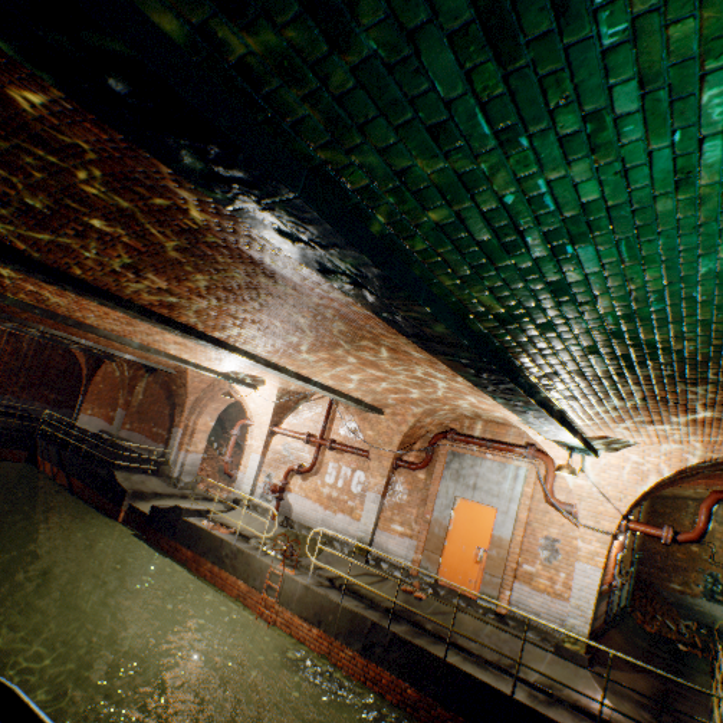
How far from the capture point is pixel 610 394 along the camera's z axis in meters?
5.30

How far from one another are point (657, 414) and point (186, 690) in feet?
41.4

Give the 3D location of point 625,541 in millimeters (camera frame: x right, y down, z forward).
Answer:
(7298, 4990, 12492)

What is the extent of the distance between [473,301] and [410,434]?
8.86 m

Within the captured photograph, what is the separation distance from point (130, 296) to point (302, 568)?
26.5 ft

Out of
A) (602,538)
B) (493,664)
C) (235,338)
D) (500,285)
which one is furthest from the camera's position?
(602,538)

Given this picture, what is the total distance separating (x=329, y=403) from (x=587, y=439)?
318 inches

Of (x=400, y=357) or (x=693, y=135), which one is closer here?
(x=693, y=135)

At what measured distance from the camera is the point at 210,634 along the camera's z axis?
37.2 feet

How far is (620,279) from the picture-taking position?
9.73ft

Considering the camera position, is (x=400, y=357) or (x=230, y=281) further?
(x=400, y=357)

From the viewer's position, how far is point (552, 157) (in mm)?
2085

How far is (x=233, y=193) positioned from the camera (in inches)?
93.2

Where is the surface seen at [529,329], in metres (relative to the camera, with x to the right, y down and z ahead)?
(1.37, -0.24, 3.80)

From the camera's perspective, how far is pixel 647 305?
324 cm

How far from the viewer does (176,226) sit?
4311 mm

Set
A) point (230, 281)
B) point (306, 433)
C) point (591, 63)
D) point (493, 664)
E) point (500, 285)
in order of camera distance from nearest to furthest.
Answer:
point (591, 63), point (500, 285), point (230, 281), point (493, 664), point (306, 433)

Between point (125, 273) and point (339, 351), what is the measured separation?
3.36 m

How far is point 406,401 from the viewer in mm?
10805

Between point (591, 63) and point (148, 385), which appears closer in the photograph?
point (591, 63)

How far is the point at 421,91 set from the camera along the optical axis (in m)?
1.83

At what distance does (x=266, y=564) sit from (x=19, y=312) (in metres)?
10.3

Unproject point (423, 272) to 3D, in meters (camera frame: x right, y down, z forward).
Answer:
(0.40, -0.57, 3.07)
